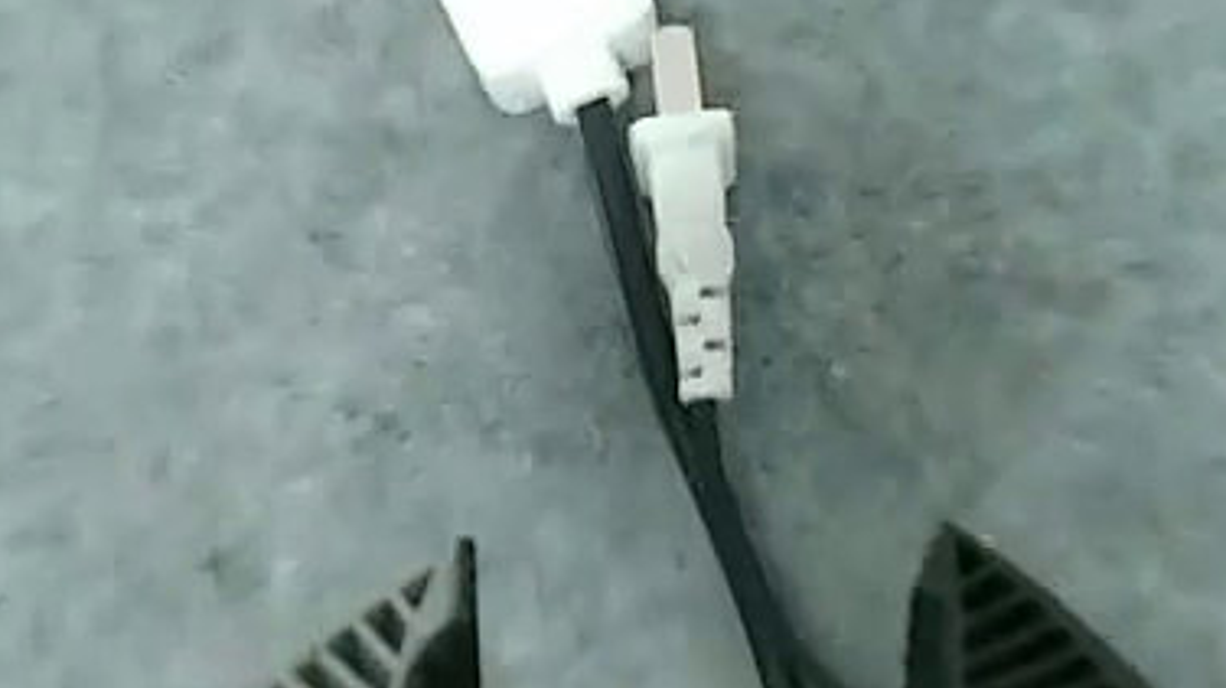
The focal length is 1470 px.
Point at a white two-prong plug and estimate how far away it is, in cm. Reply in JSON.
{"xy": [683, 148], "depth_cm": 20.6}
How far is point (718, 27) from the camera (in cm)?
23.5
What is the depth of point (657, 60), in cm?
22.2
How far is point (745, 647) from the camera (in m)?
0.209
